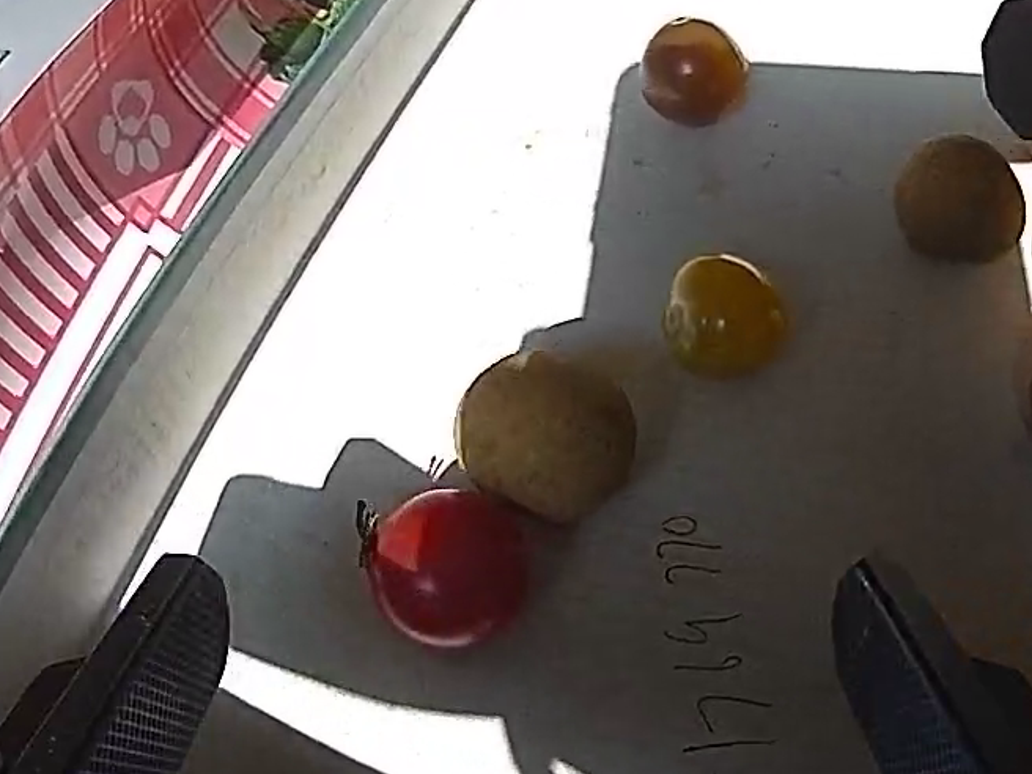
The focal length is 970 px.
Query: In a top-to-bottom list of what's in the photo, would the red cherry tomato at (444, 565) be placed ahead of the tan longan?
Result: No
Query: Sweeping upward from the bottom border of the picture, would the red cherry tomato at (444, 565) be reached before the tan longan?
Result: Yes
